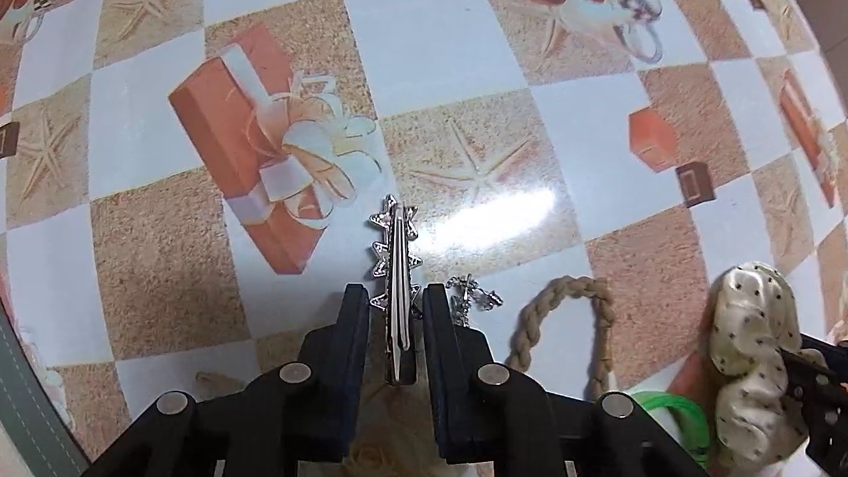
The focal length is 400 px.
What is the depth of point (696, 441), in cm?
12.1
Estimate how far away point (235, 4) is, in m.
0.158
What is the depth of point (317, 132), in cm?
14.6
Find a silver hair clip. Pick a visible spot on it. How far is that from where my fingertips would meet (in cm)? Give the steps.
Where the fingertips would meet: at (395, 297), depth ≈ 13.1 cm
Silver hair clip: at (393, 266), depth ≈ 13.2 cm
Ahead = object depth - fingertip depth = 13.2 - 13.1 = 0.1 cm
Right of the fingertips ≈ -0.1 cm
Down from the fingertips ≈ -1.0 cm
Straight-line distance = √(ahead² + right² + down²) = √(0.1² + (-0.1)² + (-1.0)²) = 1.0 cm
